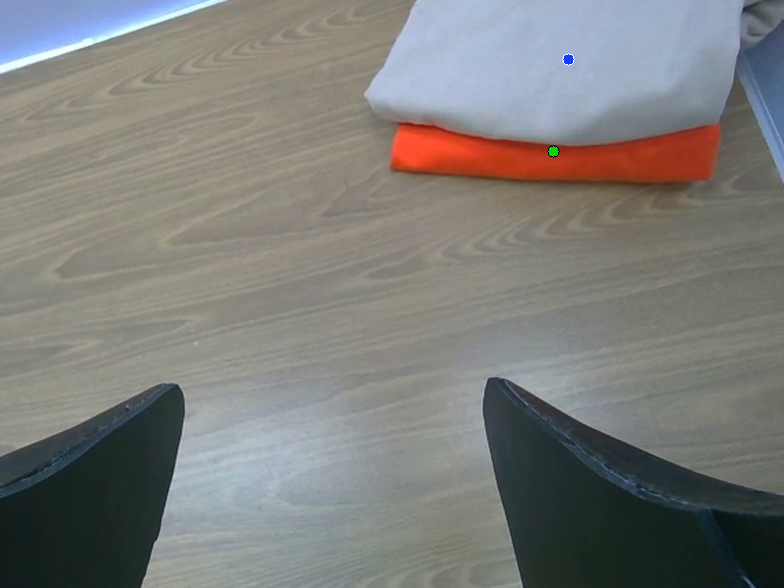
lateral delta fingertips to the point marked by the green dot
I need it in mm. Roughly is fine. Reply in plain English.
Roughly 138 millimeters to the right for the point marked by the green dot.

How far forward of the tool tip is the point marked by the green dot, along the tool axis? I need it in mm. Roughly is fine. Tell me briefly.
228 millimeters along the approach axis.

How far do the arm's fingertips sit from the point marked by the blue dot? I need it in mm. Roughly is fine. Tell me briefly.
283 millimeters from the fingertips.

